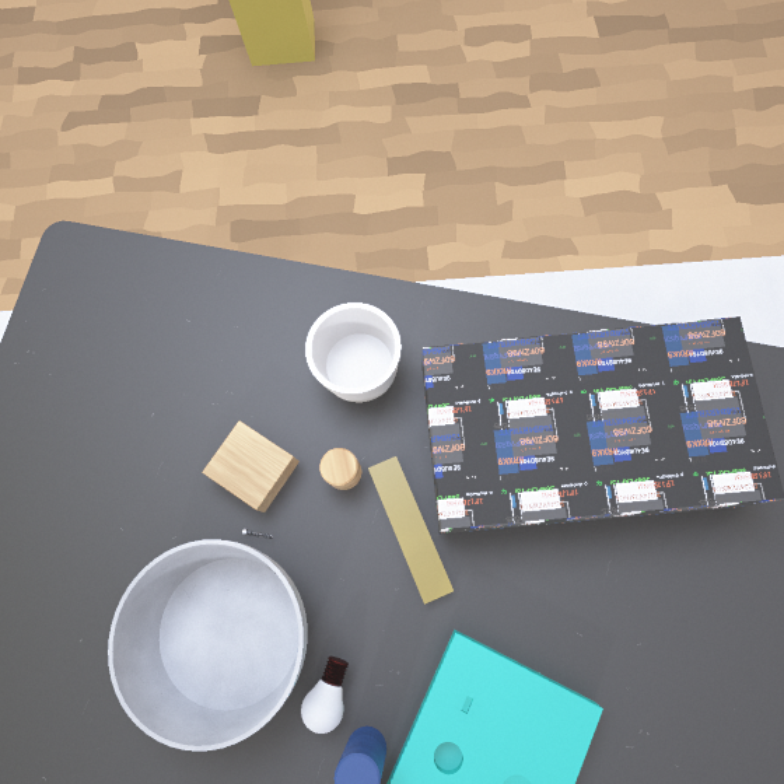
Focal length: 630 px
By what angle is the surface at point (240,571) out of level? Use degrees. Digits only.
0
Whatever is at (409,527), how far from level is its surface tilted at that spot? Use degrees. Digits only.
0
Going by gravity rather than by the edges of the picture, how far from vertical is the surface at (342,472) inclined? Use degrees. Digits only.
90
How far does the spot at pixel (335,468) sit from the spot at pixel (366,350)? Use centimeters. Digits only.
9.4
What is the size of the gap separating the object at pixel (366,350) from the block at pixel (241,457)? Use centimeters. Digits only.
5.0
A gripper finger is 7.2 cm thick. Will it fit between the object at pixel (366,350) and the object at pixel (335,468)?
no
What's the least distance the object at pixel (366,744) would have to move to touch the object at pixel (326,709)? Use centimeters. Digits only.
1.1
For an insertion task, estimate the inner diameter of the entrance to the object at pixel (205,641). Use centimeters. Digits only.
11.0
